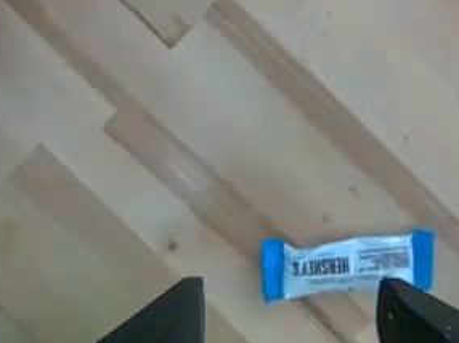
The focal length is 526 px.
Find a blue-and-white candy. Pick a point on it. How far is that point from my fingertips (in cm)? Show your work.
Where the fingertips would meet: pixel (306, 310), depth ≈ 10.9 cm
Blue-and-white candy: pixel (347, 265), depth ≈ 28.0 cm
Ahead = object depth − fingertip depth = 28.0 − 10.9 = 17.1 cm
Right of the fingertips ≈ 3.9 cm
Down from the fingertips ≈ 0.5 cm
Distance = √(ahead² + right² + down²) = √(17.1² + 3.9² + 0.5²) = 17.5 cm
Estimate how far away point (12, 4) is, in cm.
28.6
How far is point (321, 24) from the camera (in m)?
0.279
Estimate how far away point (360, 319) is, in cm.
29.7
